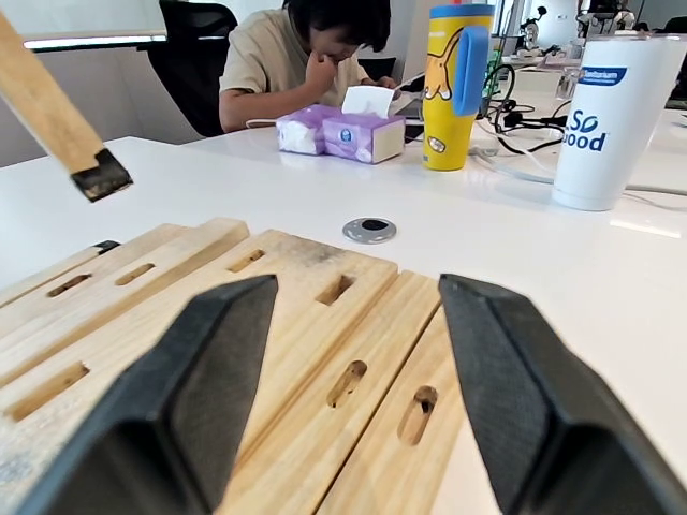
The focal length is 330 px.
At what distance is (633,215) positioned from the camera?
1.173 feet

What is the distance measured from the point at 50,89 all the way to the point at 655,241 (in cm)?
48.0

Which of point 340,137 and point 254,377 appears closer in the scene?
point 254,377

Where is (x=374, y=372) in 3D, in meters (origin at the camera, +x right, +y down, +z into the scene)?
(0.014, 0.053, 0.173)

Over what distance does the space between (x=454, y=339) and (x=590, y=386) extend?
37mm

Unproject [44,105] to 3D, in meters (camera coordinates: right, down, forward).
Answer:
(-0.166, -0.092, 0.176)

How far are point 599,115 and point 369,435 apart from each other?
37.4cm

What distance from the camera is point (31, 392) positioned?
0.16 meters

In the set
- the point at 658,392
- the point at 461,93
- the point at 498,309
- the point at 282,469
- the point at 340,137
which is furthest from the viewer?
the point at 340,137

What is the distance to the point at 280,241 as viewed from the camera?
284 mm

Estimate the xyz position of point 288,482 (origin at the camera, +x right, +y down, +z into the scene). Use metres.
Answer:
(-0.024, 0.082, 0.128)

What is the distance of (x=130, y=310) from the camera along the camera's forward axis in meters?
0.22

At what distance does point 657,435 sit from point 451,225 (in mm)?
240

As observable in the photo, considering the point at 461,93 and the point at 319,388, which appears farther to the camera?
the point at 461,93

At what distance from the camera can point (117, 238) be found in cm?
35.1

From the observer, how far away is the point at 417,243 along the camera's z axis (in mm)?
324

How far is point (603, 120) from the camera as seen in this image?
1.050 ft

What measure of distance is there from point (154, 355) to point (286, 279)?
0.577ft

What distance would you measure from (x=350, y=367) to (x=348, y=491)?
0.06 metres

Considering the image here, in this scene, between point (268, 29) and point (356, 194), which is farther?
point (268, 29)

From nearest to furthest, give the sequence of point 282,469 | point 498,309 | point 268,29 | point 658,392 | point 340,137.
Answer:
point 498,309, point 282,469, point 658,392, point 340,137, point 268,29

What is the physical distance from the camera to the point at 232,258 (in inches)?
10.43

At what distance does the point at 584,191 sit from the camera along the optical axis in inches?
14.26
